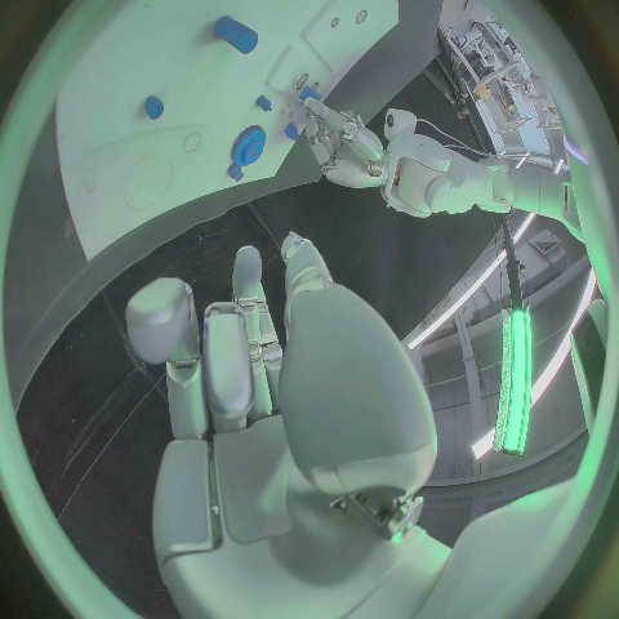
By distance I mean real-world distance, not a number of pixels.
Point [258, 190] and point [195, 191] are 0.208 m apart.
The distance separating point [263, 244] and point [369, 280] is roughly 0.664 m.
Of point [263, 244] and point [258, 190], the one nearer the lens is point [258, 190].
Of point [343, 192] and point [369, 280], the camera is farther from point [369, 280].
The image puts point [192, 199] at a depth of 0.221 m.
